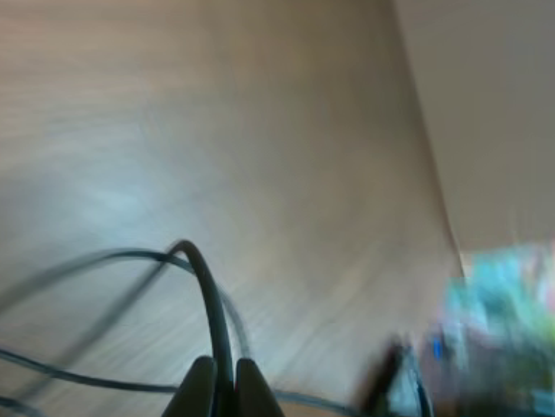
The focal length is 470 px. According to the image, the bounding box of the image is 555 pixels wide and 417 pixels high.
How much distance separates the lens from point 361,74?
0.643 meters

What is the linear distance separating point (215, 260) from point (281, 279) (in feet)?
0.284

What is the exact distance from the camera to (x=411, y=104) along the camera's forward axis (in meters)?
0.829

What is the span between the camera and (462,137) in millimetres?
860

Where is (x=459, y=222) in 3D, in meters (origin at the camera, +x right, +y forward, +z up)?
(0.337, 0.910, -0.028)

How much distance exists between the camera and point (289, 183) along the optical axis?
1.446ft

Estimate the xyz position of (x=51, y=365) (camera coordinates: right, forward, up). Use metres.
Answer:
(-0.112, 0.219, -0.078)

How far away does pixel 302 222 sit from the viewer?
1.469ft

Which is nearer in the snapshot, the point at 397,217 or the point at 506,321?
the point at 397,217

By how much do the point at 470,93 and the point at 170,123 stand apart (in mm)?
665

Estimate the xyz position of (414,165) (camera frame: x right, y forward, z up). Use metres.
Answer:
(0.219, 0.782, 0.069)

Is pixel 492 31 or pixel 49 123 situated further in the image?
pixel 492 31

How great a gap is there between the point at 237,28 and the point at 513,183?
0.630 m

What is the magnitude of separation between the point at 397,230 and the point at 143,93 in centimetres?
45.9

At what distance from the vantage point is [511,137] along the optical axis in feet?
2.704

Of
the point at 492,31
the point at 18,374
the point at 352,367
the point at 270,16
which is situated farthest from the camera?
the point at 492,31

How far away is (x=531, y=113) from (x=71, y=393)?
2.649 feet

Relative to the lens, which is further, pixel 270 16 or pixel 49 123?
pixel 270 16

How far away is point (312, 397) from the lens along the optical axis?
41.7 centimetres

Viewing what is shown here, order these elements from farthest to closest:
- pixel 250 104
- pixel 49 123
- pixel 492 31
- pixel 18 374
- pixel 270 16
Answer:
pixel 492 31 > pixel 270 16 > pixel 250 104 > pixel 49 123 > pixel 18 374

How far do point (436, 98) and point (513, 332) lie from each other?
187.4 cm

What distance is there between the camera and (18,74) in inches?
8.98

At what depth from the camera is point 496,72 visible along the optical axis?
804 mm
